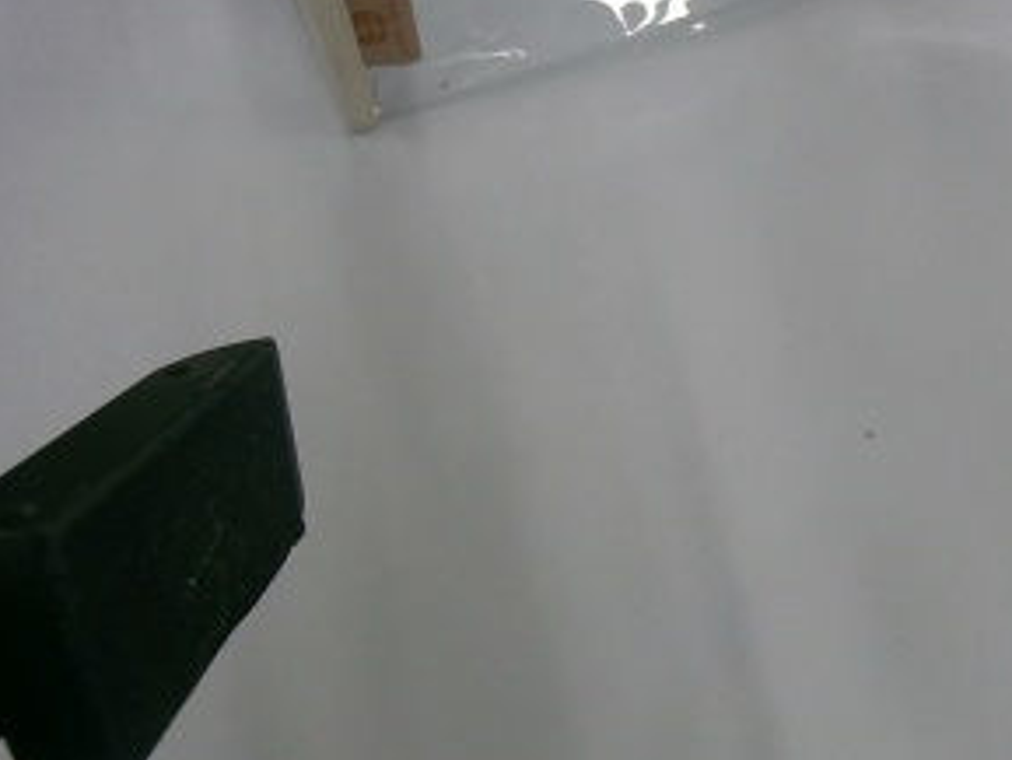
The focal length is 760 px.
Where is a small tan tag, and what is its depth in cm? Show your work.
Position in the image: (376, 19)
Endpoints: (356, 28), (411, 16)
Apparent size = sqrt((411 - 356)^2 + (28 - 16)^2) = 56 px
Real size: about 1.6 cm
Distance from the camera = focal length * real size / apparent size = 760 * 1.6 / 56 = 21.7 cm
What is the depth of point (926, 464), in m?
0.237
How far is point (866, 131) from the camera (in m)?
0.252
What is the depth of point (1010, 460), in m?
0.236
